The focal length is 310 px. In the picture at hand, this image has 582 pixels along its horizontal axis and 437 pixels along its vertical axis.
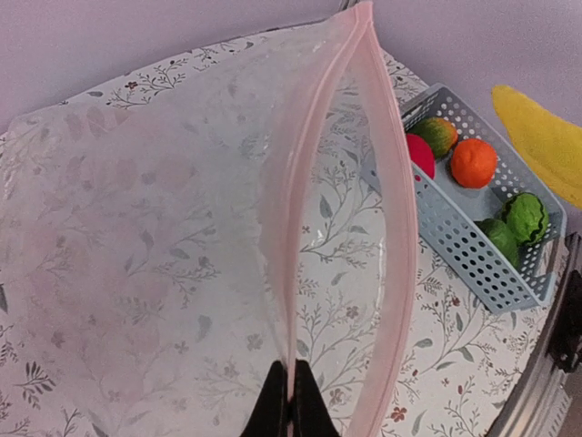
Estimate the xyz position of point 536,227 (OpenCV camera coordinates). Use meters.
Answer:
(0.344, 0.017, 0.335)

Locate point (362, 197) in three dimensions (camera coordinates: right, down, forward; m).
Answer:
(0.088, -0.022, 0.364)

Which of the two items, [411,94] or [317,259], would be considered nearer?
[317,259]

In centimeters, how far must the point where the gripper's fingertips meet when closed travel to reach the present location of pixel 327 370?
20.7

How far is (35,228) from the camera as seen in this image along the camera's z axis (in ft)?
0.888

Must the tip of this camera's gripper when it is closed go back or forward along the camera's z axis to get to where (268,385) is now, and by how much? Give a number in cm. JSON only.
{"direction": "back", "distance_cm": 1.8}

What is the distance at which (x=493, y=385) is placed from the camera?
11.36 inches

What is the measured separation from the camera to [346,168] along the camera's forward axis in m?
0.388

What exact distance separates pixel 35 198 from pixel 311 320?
13.70 inches

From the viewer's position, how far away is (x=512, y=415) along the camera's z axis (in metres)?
0.270

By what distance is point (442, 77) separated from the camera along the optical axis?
22.10 inches

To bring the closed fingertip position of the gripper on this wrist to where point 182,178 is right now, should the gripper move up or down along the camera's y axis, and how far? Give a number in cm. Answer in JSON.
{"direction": "up", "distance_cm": 9.3}

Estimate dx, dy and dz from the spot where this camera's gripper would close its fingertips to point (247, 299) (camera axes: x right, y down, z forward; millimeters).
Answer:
(-40, 30, 198)

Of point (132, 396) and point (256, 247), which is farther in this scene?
point (256, 247)

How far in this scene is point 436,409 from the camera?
267 millimetres

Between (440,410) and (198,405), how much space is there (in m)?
0.254

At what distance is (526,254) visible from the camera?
37.2 cm

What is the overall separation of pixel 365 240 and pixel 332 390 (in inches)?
6.30

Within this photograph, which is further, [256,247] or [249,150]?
[249,150]

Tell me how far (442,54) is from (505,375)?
590mm

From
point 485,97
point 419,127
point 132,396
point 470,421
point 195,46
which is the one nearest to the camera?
point 132,396

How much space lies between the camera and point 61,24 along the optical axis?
278 mm

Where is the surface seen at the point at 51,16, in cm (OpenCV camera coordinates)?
(-30.4, -25.4, 26.0)

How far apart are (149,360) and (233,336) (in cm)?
8.3

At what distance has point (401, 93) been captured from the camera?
1.669 ft

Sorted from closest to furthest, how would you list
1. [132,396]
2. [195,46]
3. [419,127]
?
1. [132,396]
2. [419,127]
3. [195,46]

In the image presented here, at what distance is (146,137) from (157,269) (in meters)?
0.174
